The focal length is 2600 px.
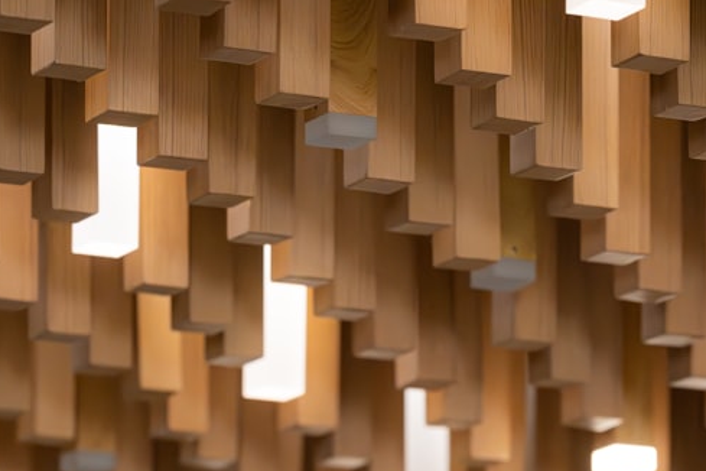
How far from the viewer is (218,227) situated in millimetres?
3976

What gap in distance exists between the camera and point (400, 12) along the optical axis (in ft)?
10.3

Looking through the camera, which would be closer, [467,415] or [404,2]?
[404,2]

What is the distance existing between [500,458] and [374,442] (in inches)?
8.9

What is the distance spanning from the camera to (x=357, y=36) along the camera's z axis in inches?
134

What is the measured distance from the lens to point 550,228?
4095mm

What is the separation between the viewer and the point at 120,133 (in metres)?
3.87

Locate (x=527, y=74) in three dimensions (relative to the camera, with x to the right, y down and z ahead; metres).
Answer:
(0.22, -0.21, 3.34)

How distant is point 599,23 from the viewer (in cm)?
361

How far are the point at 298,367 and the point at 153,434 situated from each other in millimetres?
341

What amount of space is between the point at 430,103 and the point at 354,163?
0.62 ft

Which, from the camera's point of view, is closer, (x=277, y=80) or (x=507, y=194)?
(x=277, y=80)

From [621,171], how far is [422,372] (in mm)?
606

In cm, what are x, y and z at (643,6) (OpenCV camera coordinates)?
(35, -28, 319)

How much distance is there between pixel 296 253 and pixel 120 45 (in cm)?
60

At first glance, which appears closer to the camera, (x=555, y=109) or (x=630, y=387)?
(x=555, y=109)

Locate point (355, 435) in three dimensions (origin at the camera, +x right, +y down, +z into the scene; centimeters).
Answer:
(1, 35, 457)

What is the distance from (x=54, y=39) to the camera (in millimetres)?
3182

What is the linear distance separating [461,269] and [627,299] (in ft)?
1.24

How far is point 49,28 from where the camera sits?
320 cm

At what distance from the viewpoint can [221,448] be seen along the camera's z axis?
4.60m
